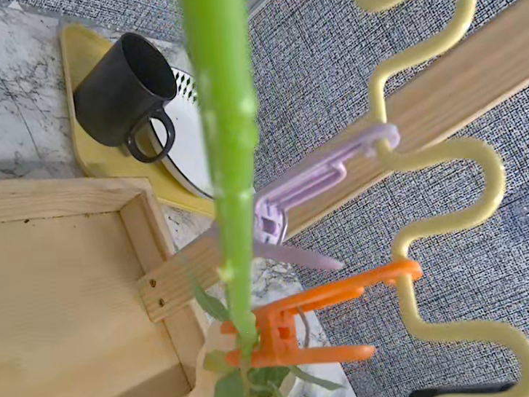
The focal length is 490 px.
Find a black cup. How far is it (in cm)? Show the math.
Position in the image: (124, 92)
Edge pixels: (101, 143), (169, 65)
Size in pixels = √((169 - 101)² + (143 - 65)²) = 103 px
True size ≈ 11.4 cm
Depth = focal length × true size / size in pixels = 490 × 11.4 / 103 = 54.2 cm
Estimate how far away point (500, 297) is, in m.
0.733
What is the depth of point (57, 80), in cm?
56.0
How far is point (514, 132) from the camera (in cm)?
68.3
